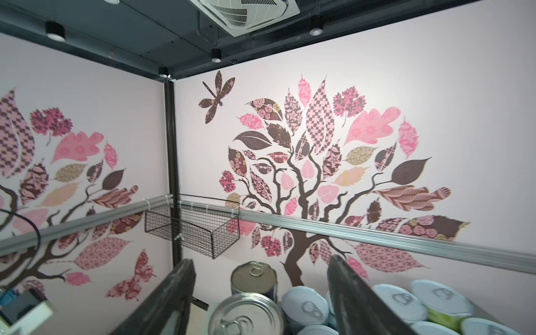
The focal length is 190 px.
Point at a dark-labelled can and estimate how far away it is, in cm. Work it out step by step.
Pixel: (254, 277)
Opposite edges: (231, 275), (276, 283)
Size in the image = sqrt((276 - 231)^2 + (283 - 275)^2) = 46 px
True size ≈ 7.5 cm
Depth = focal length * true size / size in the image = 190 * 7.5 / 46 = 31.0 cm
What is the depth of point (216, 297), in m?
0.828
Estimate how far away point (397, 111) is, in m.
0.489
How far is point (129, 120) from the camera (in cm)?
72.9
